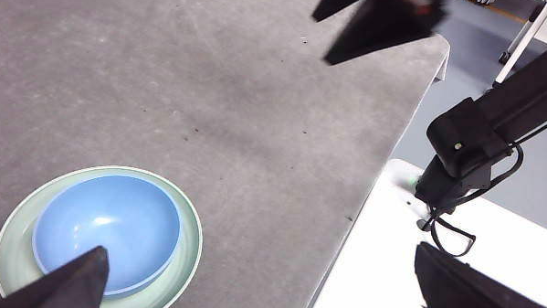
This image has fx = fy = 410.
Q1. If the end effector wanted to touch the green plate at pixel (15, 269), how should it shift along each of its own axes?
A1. Move the gripper 0.241 metres to the left, 0.173 metres down and 0.234 metres forward.

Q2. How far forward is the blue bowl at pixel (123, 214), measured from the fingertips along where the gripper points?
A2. 0.316 metres from the fingertips.

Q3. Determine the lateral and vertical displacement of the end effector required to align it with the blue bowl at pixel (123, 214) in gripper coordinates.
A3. The sideways and vertical offset from the gripper's axis to the blue bowl at pixel (123, 214) is 0.161 metres to the left and 0.157 metres down.

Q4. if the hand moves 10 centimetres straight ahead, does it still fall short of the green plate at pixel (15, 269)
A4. yes

